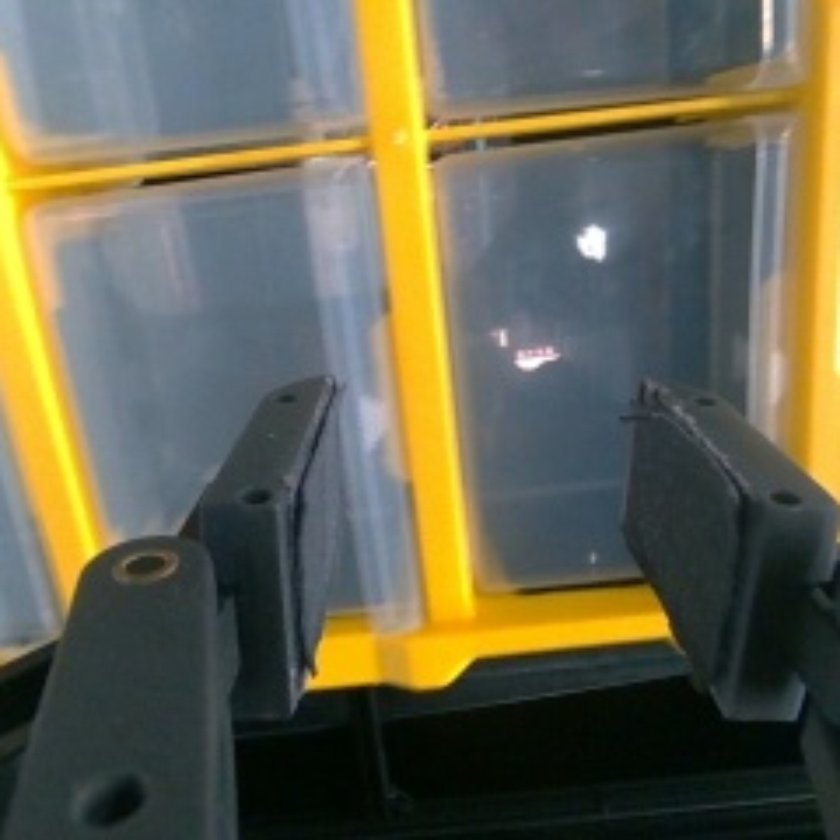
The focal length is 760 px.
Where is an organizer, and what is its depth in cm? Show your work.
Position in the image: (614, 278)
Endpoints: (457, 373), (774, 341)
Size in the image = √((774 - 457)² + (373 - 341)²) = 319 px
Actual size ≈ 7.6 cm
Distance = focal length · actual size / size in the image = 760 · 7.6 / 319 = 18.1 cm
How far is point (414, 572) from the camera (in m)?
0.20
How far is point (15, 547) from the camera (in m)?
0.19
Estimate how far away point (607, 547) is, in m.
0.20
